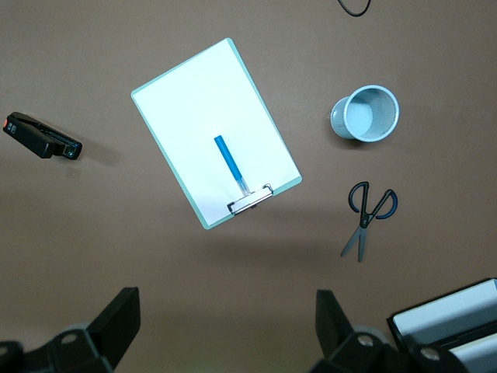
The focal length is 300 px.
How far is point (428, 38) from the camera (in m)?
0.556
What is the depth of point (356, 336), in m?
0.108
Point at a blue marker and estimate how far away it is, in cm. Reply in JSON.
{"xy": [220, 141], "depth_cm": 57.6}
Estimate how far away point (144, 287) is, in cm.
63.3
